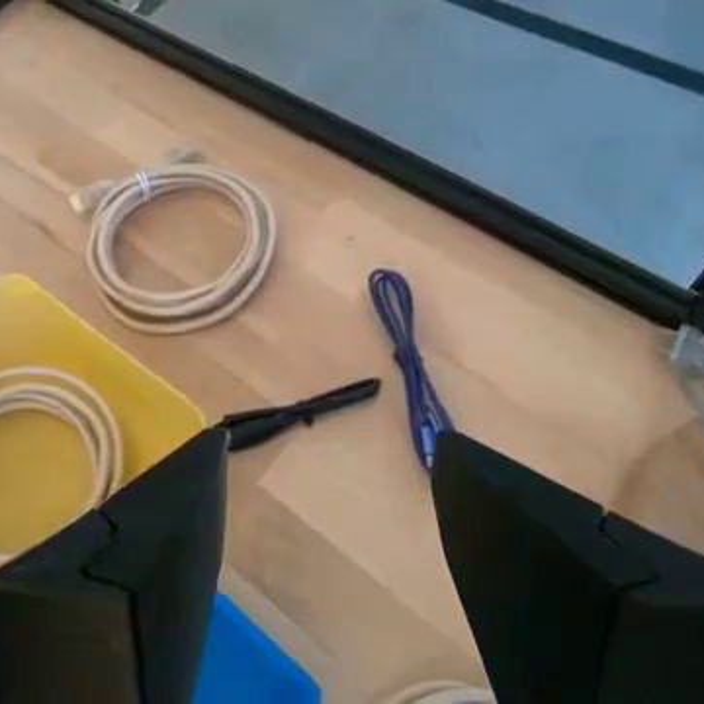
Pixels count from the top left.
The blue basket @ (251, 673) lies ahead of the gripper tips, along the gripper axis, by 6.5 inches.
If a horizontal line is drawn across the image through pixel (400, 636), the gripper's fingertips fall above it.
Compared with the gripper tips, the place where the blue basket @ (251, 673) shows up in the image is lower.
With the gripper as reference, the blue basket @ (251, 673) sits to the left.
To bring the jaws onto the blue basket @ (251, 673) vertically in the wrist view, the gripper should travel 9.1 inches down.
